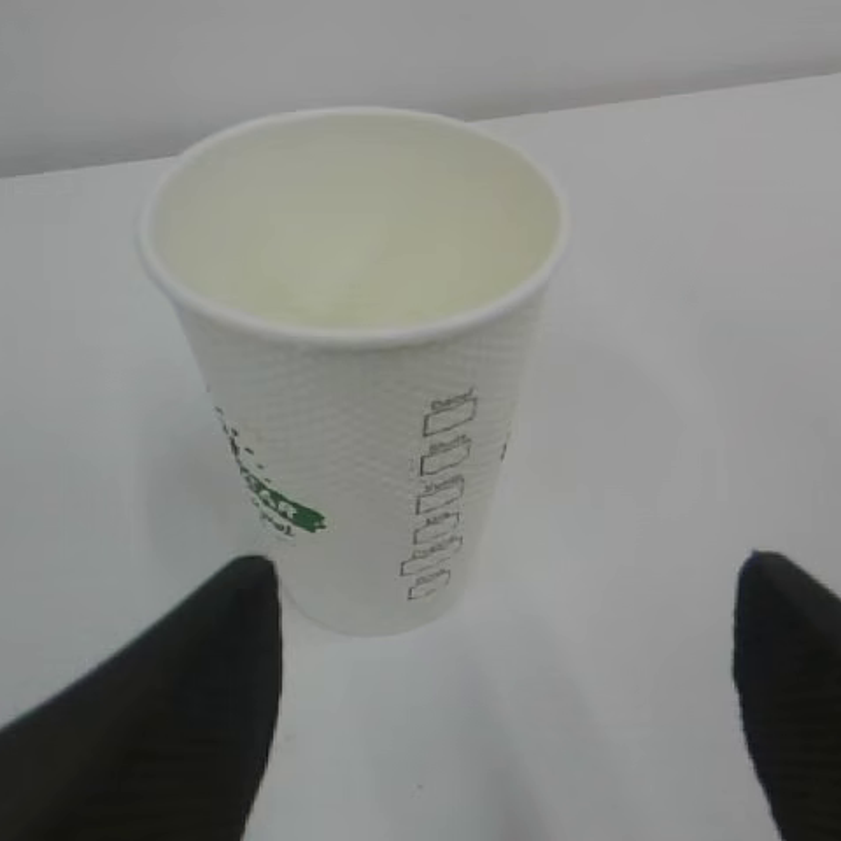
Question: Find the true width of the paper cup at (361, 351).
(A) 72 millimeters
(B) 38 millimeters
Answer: (A) 72 millimeters

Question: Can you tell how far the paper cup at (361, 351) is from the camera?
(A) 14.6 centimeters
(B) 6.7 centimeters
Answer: (A) 14.6 centimeters

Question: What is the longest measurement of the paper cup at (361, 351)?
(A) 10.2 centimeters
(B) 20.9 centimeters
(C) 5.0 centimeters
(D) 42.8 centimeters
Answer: (A) 10.2 centimeters

